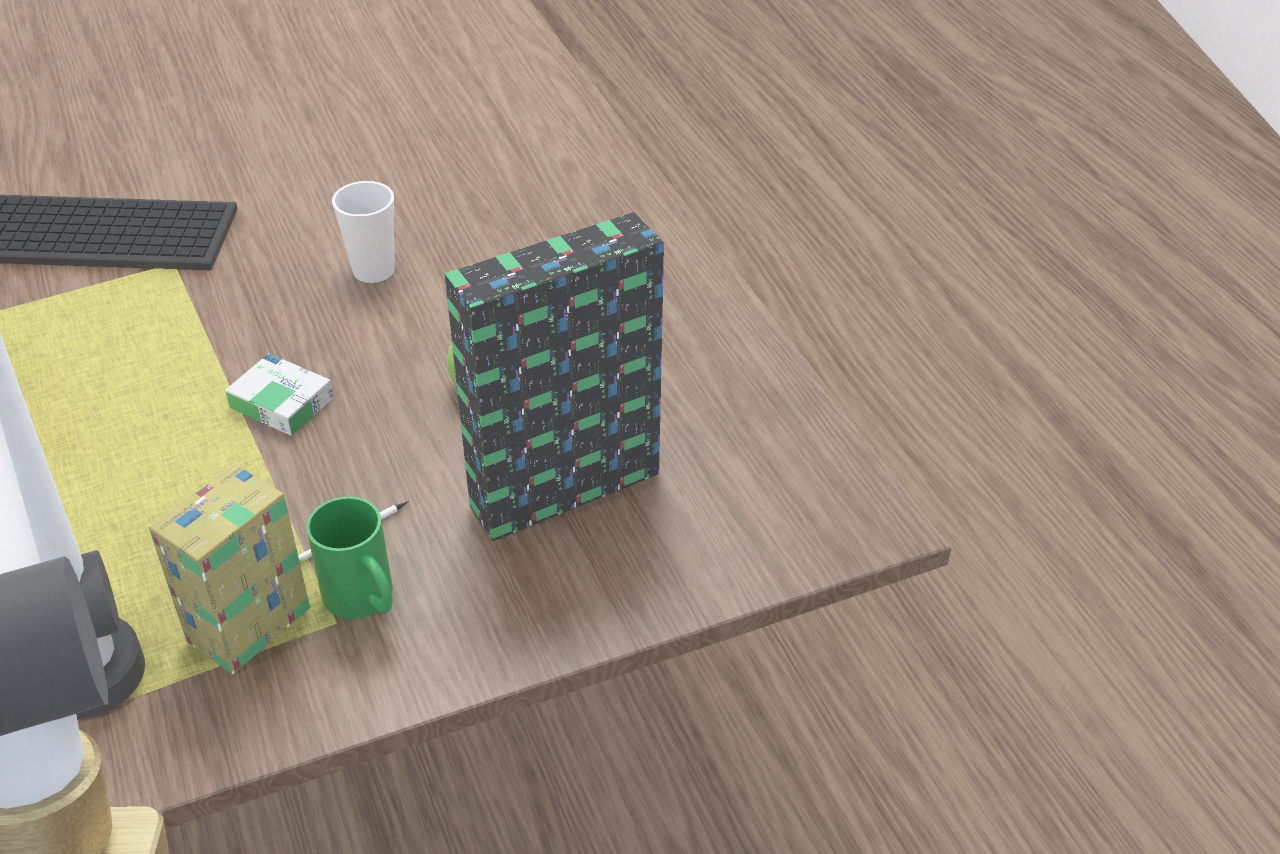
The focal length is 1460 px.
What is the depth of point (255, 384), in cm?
160.1
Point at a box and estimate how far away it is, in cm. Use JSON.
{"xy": [559, 371], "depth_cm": 137.0}
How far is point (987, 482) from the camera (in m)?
2.602
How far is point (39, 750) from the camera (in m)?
0.701
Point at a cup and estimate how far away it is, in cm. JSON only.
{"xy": [367, 228], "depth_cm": 171.4}
